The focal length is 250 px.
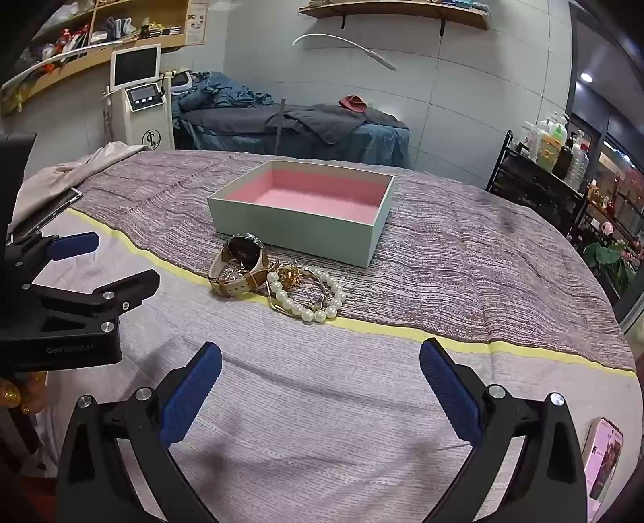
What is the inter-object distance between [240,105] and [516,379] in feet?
6.370

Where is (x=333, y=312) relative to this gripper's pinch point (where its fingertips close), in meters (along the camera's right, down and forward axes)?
(0.008, -0.004, 0.062)

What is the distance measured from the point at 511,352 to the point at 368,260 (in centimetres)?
15.9

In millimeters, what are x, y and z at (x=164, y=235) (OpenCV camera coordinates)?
(-203, -45, 271)

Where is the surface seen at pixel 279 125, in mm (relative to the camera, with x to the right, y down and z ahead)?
(-153, -525, 771)

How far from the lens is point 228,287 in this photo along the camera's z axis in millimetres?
201

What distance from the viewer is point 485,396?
60mm

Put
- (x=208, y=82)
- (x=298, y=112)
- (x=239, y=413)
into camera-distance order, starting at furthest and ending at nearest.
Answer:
(x=208, y=82) → (x=298, y=112) → (x=239, y=413)

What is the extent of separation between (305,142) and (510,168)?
2.464ft

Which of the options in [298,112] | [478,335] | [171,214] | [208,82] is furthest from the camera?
[208,82]

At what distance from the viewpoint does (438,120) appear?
1046 mm

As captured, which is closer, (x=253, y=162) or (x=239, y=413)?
(x=239, y=413)

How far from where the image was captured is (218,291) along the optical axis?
207mm

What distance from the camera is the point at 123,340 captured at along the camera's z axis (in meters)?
0.148

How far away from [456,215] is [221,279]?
327 mm

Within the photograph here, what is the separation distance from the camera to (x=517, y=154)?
21.39 inches

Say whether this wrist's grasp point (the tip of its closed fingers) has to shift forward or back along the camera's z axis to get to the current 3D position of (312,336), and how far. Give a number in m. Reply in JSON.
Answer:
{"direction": "forward", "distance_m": 0.049}

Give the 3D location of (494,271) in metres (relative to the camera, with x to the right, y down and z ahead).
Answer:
(0.201, 0.000, 0.236)

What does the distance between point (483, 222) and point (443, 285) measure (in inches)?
7.10

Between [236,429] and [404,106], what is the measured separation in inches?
60.36

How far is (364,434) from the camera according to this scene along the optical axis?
0.118 meters

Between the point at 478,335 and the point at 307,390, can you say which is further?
the point at 478,335

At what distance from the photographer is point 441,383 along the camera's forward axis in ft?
0.269

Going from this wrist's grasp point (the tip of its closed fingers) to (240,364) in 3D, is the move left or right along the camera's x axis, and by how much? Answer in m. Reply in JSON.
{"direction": "left", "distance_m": 0.057}

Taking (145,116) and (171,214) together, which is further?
(145,116)

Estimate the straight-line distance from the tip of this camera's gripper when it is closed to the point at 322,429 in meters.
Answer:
0.055

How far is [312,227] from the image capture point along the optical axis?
23.1 centimetres
